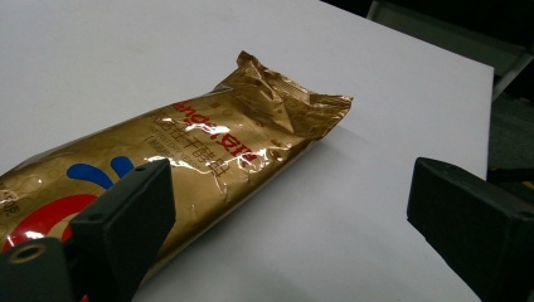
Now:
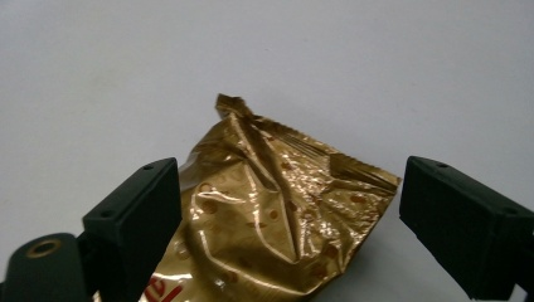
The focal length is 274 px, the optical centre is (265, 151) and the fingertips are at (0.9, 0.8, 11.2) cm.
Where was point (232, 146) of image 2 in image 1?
[251, 79]
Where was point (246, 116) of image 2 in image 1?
[259, 66]
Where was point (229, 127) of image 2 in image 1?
[249, 68]
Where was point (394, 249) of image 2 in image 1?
[339, 149]
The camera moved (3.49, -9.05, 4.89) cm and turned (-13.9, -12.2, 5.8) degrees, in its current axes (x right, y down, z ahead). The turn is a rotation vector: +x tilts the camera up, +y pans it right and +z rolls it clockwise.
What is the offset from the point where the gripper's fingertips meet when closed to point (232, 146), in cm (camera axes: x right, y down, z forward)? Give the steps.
In image 1: (251, 79)
Lens distortion: small
With the camera's turn undone = (251, 79) rotated by (13.9, 12.2, -5.8) degrees = (300, -1)
Disparity in y = -1 − 146 = -147 px
Pixels from centre = -1 − 151 = -152 px
Depth = (focal length × move down − pixels from centre × move ahead) ÷ disparity = (274 × (-9.05) − (-152) × 4.89) ÷ (-147) = (-2479.7 − (-743.28)) ÷ (-147) = -1736.42 ÷ (-147) = 11.8 cm
Right of the camera = (x − centre x) × depth ÷ focal length = (232 − 265) × 11.8 ÷ 274 = -1.4 cm
Down from the camera = (y − centre y) × depth ÷ focal length = (146 − 151) × 11.8 ÷ 274 = -0.2 cm
From the fingertips = (right, down, depth) − fingertips = (-1.4, -0.2, 11.8) − (0.9, 0.8, 11.2) = (-2.3, -1.0, 0.6) cm
Between the fingers? maybe
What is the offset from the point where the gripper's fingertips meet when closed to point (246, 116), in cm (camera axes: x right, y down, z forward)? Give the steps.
In image 1: (259, 66)
Lens distortion: small
With the camera's turn undone = (259, 66) rotated by (13.9, 12.2, -5.8) degrees = (307, -19)
Disparity in y = -19 − 116 = -135 px
Pixels from centre = -19 − 151 = -170 px
Depth = (focal length × move down − pixels from centre × move ahead) ÷ disparity = (274 × (-9.05) − (-170) × 4.89) ÷ (-135) = (-2479.7 − (-831.3)) ÷ (-135) = -1648.4 ÷ (-135) = 12.2 cm
Right of the camera = (x − centre x) × depth ÷ focal length = (246 − 265) × 12.2 ÷ 274 = -0.8 cm
Down from the camera = (y − centre y) × depth ÷ focal length = (116 − 151) × 12.2 ÷ 274 = -1.6 cm
From the fingertips = (right, down, depth) − fingertips = (-0.8, -1.6, 12.2) − (0.9, 0.8, 11.2) = (-1.7, -2.4, 1.0) cm
Between the fingers? no
